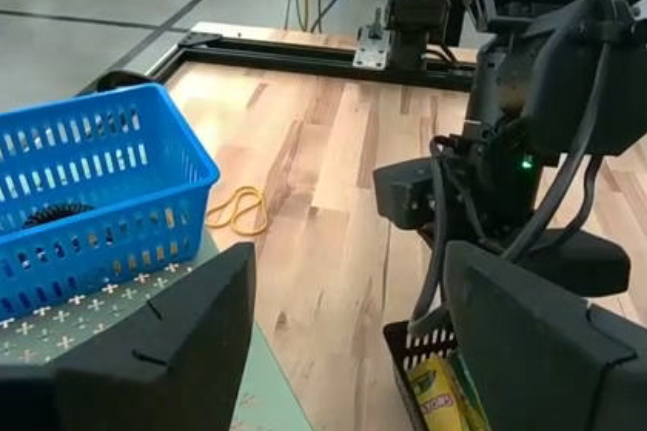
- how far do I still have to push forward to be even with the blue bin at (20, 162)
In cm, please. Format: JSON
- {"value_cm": 17.4}
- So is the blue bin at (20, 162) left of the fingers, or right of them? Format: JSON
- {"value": "left"}
